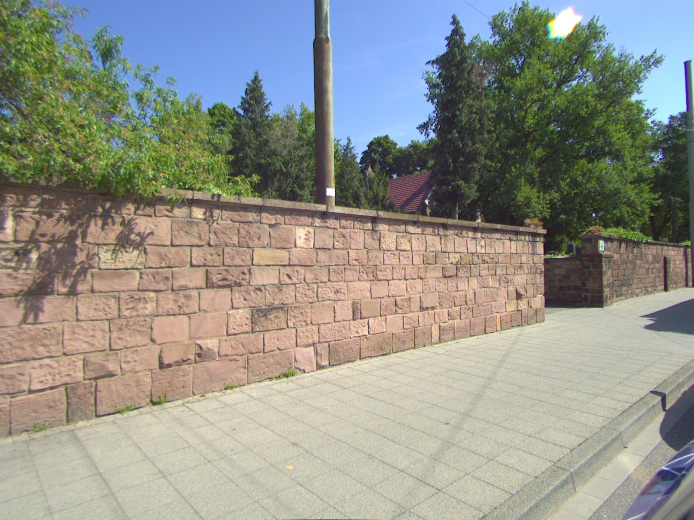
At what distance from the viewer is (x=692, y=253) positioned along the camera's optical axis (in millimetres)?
21217

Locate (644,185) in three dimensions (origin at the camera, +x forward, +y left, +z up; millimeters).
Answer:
(28738, -19247, 4693)

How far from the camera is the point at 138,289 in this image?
12.5ft

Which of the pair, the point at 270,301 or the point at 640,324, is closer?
the point at 270,301

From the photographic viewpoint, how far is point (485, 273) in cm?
788

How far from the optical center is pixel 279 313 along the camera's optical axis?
4.83 m

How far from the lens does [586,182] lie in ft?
92.2

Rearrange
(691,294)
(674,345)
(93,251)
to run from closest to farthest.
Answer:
1. (93,251)
2. (674,345)
3. (691,294)

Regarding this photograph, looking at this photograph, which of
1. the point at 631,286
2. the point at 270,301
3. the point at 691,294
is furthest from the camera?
the point at 691,294

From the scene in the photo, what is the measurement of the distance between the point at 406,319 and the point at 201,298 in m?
3.17

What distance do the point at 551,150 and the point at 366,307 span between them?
32.5m

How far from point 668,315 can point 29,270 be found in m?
13.0

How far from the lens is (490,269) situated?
7991mm

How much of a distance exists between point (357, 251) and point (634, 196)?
2913 cm

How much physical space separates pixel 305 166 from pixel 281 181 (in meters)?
1.70

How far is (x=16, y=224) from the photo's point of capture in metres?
3.20

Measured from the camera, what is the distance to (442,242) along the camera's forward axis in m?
7.01

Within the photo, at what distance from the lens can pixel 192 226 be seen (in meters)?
4.17

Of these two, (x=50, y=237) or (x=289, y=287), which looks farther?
(x=289, y=287)

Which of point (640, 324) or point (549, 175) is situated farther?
point (549, 175)

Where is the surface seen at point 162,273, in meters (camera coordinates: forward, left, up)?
(3.95, 1.72, -0.12)

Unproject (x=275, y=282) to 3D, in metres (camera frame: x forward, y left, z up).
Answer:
(4.79, 0.81, -0.24)

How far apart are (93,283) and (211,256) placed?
3.57ft
